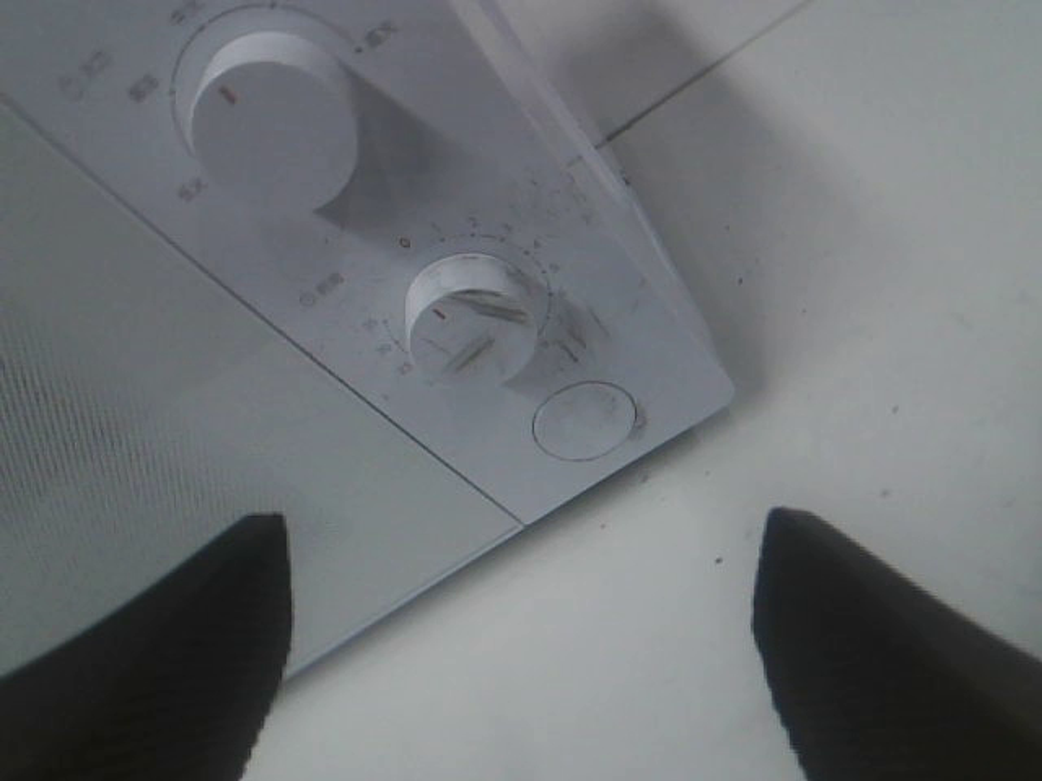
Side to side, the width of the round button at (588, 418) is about 3.5 cm.
